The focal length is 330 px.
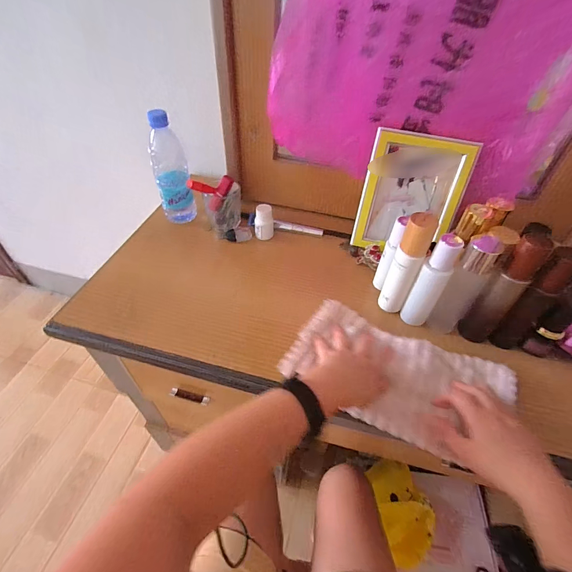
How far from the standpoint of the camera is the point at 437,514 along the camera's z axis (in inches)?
32.57

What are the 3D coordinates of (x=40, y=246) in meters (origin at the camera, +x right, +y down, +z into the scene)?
(-1.124, -0.182, 1.496)

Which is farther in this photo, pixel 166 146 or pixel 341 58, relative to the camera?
pixel 166 146

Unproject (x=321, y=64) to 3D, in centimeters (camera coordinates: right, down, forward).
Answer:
(5.3, -33.6, 49.6)

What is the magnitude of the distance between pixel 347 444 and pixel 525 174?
1.879 feet

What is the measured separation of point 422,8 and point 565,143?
311mm

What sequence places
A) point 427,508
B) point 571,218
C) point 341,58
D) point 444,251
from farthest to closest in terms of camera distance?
point 427,508, point 571,218, point 341,58, point 444,251

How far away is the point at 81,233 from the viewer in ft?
5.275

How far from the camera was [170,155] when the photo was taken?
1.980ft

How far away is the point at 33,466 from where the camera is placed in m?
1.056

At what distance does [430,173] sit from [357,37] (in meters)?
0.245

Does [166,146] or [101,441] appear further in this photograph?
[101,441]

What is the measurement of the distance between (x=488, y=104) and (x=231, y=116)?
1.400 feet

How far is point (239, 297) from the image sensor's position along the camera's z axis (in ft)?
2.157

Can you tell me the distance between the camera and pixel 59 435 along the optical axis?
3.639 ft

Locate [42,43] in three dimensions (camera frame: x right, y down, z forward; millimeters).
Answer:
(-862, -856, 1155)

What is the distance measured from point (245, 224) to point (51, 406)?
1.049 meters

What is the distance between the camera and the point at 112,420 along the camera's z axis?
3.588 ft

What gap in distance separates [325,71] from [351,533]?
2.393 ft

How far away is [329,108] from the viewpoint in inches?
21.28

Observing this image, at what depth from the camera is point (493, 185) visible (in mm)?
567

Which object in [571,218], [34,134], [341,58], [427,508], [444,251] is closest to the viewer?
[444,251]

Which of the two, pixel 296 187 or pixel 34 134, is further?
pixel 34 134
